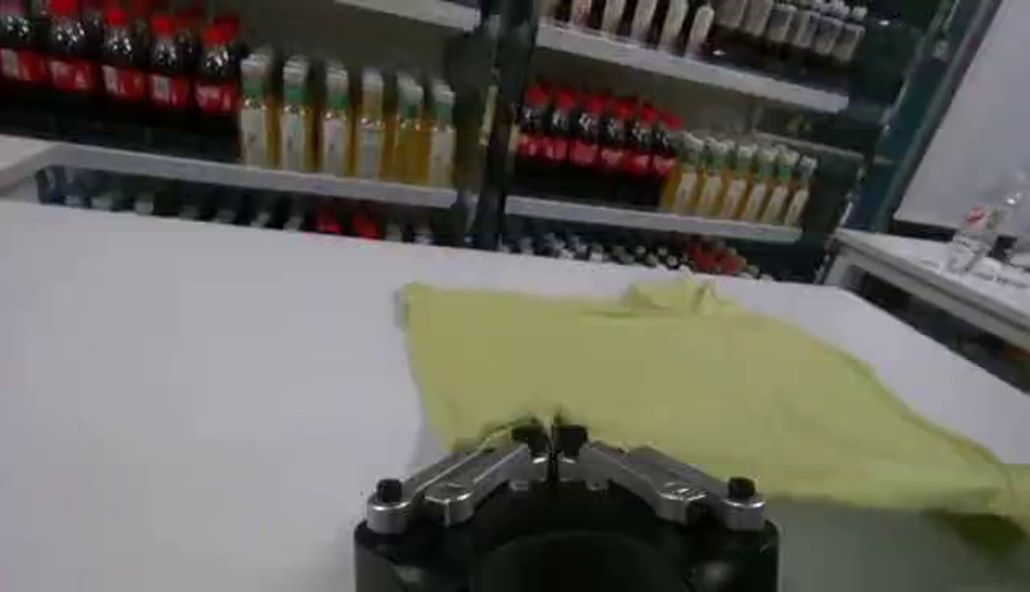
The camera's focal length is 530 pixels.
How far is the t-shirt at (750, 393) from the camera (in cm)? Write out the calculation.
True size ≈ 54.0 cm
Endpoints: (408, 339), (939, 424)
Size in pixels = √((939 - 408)² + (424 - 339)²) = 538 px
Distance = focal length · true size / size in pixels = 530 · 54.0 / 538 = 53.2 cm
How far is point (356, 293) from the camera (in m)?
0.533
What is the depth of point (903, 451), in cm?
48.2
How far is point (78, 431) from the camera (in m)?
0.314
